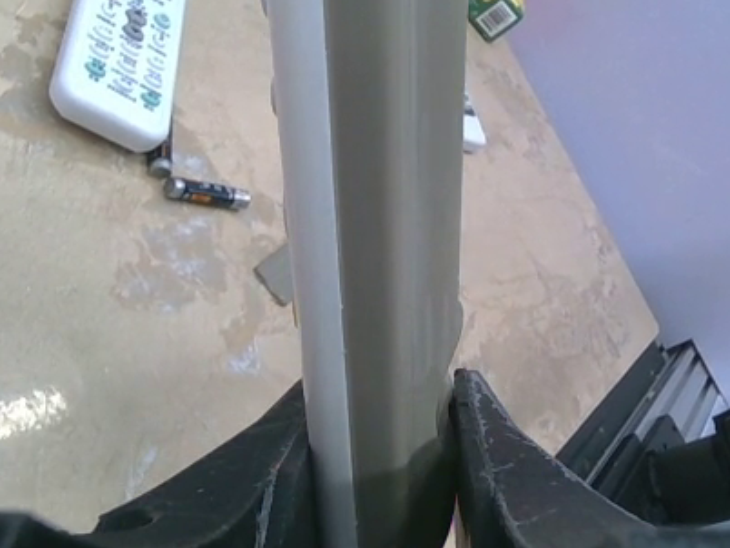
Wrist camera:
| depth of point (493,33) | 28.8 inches |
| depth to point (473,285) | 19.5 inches |
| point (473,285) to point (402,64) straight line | 16.9 inches |
